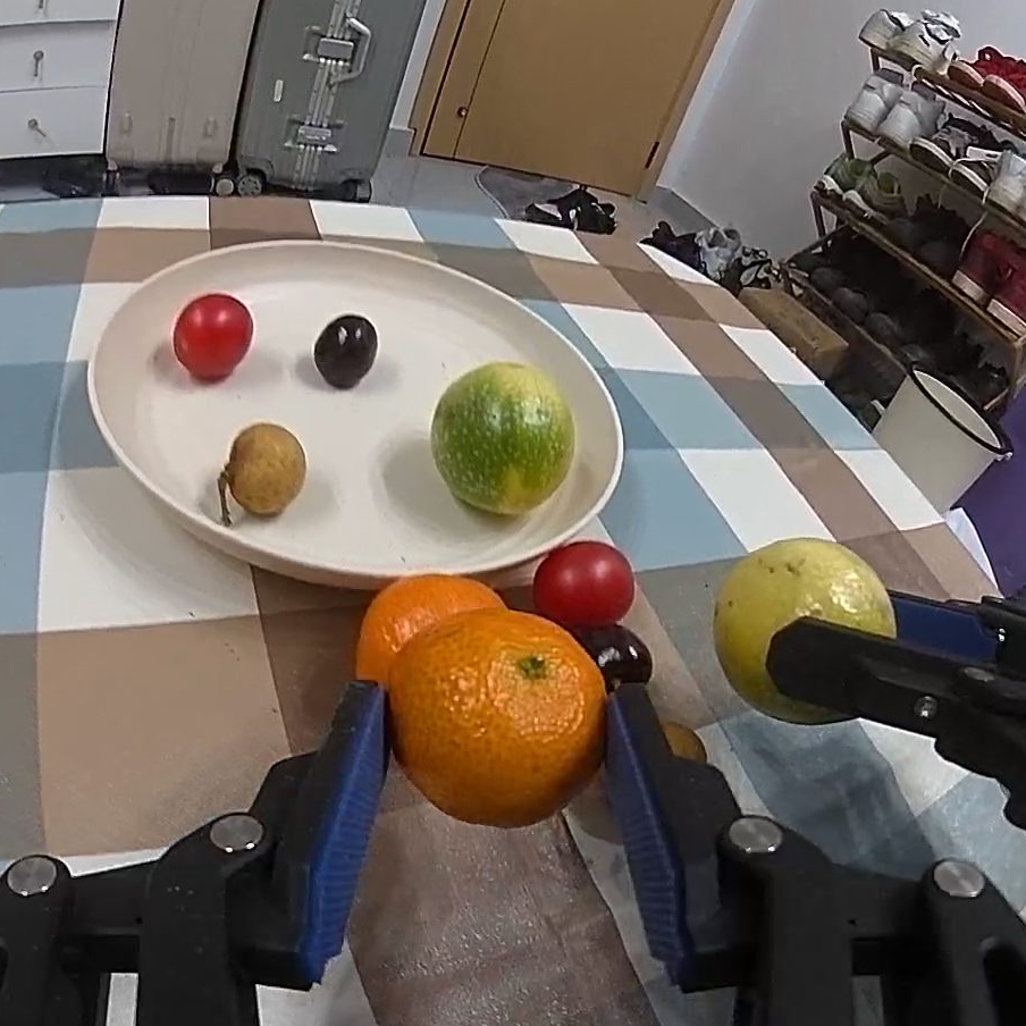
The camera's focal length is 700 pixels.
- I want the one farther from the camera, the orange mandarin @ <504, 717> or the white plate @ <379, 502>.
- the white plate
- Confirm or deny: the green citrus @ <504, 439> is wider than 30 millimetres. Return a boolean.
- true
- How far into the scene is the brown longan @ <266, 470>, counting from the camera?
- approx. 200 millimetres
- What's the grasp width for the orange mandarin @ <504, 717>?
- approx. 37 millimetres
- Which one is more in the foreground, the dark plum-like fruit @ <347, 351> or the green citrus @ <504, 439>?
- the green citrus
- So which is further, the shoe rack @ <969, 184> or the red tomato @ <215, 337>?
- the shoe rack
